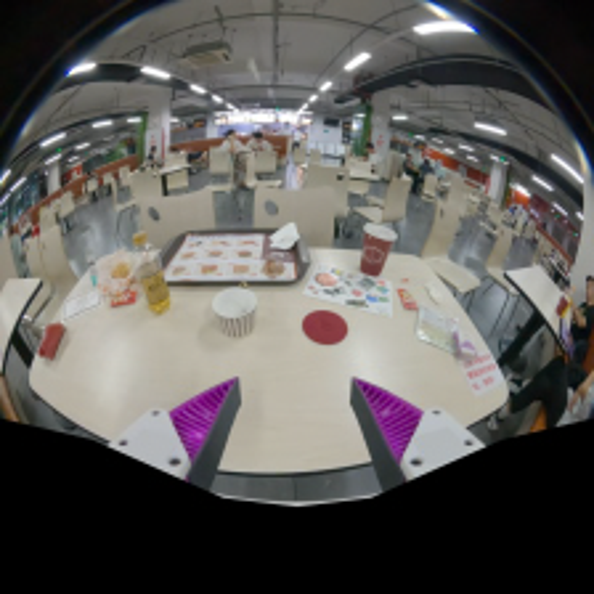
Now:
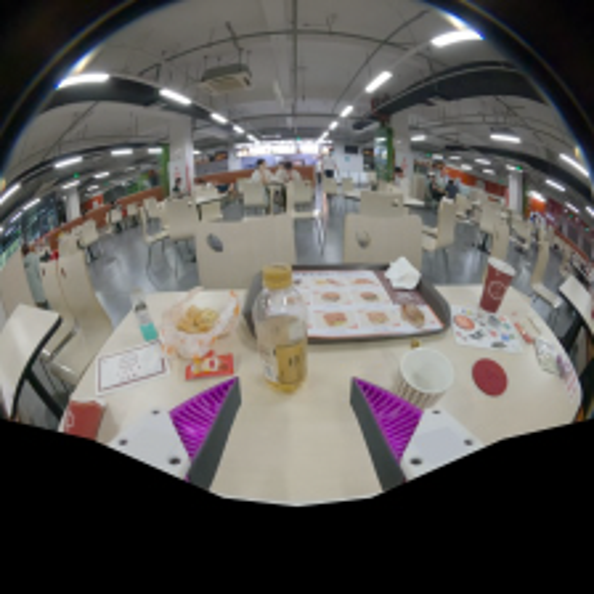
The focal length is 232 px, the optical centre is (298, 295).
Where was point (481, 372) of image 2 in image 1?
[315, 321]
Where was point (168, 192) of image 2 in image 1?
[142, 160]
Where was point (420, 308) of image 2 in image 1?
[284, 265]
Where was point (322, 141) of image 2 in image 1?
[301, 113]
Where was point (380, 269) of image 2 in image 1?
[270, 232]
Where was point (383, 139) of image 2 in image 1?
[362, 115]
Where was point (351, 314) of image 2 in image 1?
[222, 265]
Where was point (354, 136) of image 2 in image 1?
[335, 110]
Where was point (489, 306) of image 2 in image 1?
[366, 269]
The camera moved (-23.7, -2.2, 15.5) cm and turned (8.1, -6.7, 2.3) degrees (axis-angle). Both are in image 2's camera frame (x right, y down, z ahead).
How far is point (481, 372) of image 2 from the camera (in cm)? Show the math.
Same point in image 1: (315, 321)
Lens distortion: too large to triangulate
Estimated depth ≈ 29.6 cm
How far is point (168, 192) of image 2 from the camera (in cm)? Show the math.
Same point in image 1: (142, 160)
Lens distortion: too large to triangulate
Estimated depth ≈ 541.2 cm
